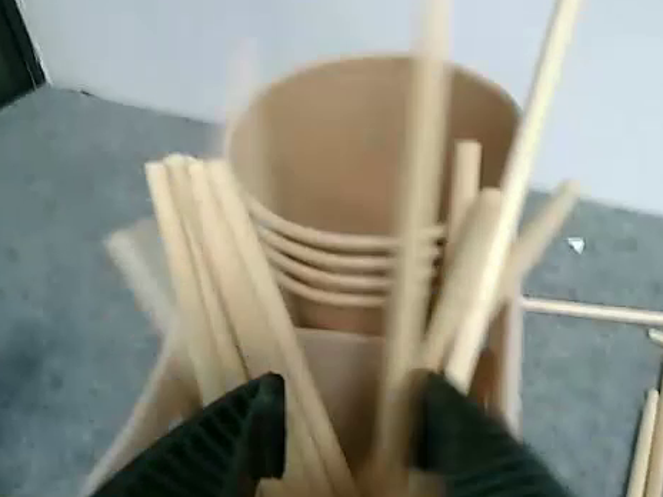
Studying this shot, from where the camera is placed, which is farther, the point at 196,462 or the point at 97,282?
the point at 97,282

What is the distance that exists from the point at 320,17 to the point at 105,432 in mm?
293

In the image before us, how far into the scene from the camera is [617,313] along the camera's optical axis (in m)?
0.34

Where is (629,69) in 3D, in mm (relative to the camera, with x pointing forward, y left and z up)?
(355, -163, 98)

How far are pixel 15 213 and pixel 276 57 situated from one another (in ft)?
0.73

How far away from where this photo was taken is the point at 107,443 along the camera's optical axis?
31.0 cm

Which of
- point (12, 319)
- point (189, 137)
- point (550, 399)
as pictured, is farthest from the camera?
point (189, 137)

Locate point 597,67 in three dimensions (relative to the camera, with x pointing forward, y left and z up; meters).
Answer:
(0.363, -0.149, 0.101)

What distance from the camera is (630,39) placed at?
0.35 meters

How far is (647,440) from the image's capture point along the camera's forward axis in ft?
0.94

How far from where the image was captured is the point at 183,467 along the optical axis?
3.81 inches

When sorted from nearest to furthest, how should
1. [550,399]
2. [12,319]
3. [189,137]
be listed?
[550,399], [12,319], [189,137]

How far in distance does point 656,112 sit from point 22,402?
376 mm

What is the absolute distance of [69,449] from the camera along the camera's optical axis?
30.9cm

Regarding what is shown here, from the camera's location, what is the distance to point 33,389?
1.121 ft

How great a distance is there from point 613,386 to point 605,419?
0.02 metres

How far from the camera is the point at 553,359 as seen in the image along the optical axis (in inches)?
12.86

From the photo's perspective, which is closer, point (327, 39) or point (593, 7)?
point (593, 7)

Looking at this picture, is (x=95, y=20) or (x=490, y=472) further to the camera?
(x=95, y=20)

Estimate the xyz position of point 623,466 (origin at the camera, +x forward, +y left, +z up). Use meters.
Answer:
(0.278, -0.127, -0.095)

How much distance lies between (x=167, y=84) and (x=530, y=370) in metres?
0.39

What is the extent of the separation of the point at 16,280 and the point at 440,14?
0.31 m

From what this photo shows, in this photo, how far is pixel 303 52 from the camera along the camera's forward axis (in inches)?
18.20
